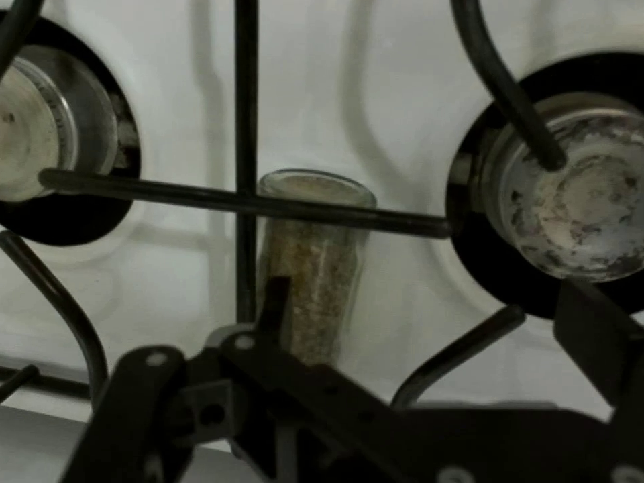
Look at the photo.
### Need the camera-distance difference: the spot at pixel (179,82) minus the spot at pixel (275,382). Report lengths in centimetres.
10.1 cm

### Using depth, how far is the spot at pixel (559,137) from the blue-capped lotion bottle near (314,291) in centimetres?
not found

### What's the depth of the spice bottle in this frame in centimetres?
17.2 cm

